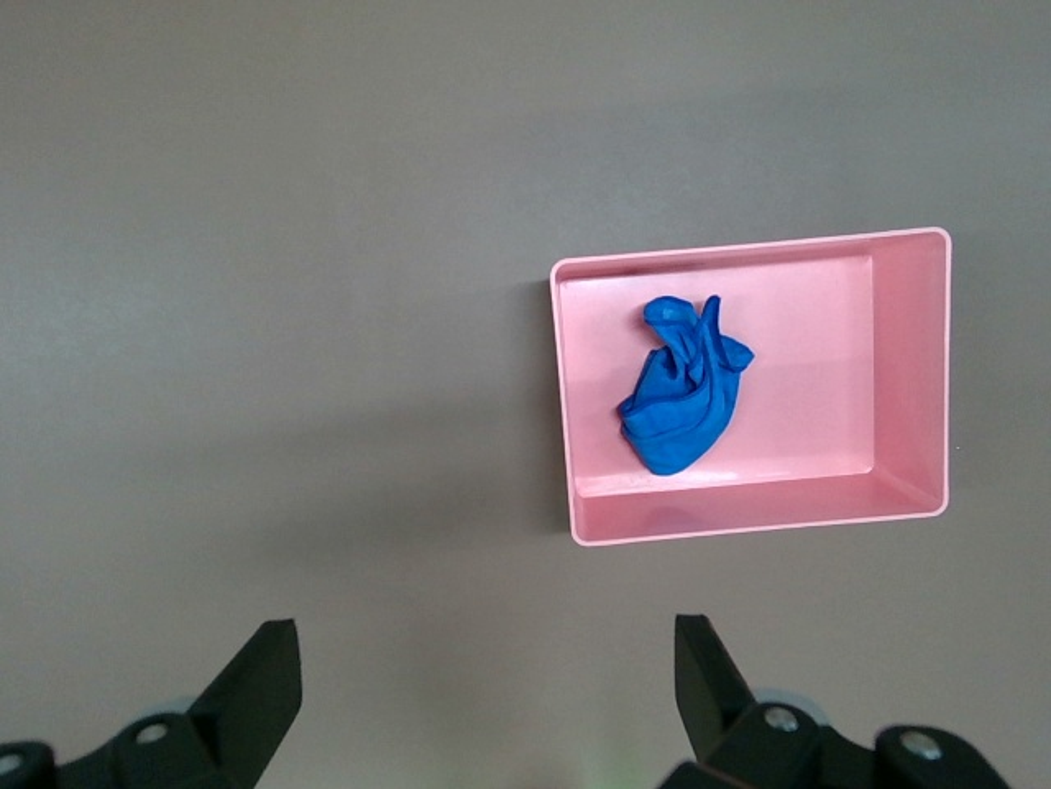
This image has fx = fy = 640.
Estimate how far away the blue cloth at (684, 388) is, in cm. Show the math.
True size ~ 16.8 cm
Edges: (663, 473), (706, 301)
Apparent size = sqrt((706 - 663)**2 + (473 - 301)**2) = 177 px
Distance = focal length * true size / apparent size = 640 * 16.8 / 177 = 60.7 cm
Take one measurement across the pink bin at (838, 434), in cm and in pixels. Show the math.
True size ~ 33.0 cm
Edges: (562, 403), (946, 370)
Apparent size = sqrt((946 - 562)**2 + (403 - 370)**2) = 385 px
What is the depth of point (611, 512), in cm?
60.0
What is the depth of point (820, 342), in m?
0.61
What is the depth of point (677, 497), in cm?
62.0
